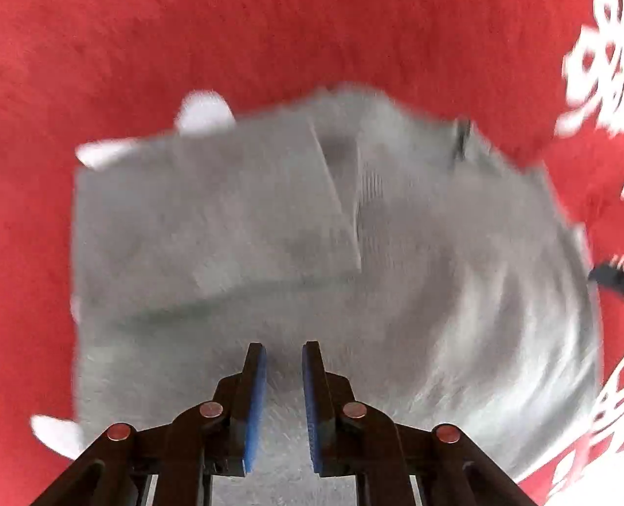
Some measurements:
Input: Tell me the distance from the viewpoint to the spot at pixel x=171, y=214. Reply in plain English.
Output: It's about 0.167 m away.
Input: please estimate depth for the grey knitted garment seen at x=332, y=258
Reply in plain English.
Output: Estimated at 0.169 m.
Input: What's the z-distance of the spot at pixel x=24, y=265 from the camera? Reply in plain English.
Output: That's 0.140 m.
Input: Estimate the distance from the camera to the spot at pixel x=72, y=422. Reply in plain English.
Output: Roughly 0.115 m.
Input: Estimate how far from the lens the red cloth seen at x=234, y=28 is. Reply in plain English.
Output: It's roughly 0.162 m from the lens.
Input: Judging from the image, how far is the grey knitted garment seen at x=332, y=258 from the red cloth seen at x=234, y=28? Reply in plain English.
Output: I'd say 0.171 m.
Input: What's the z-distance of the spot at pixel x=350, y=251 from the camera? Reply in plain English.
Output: About 0.171 m from the camera.
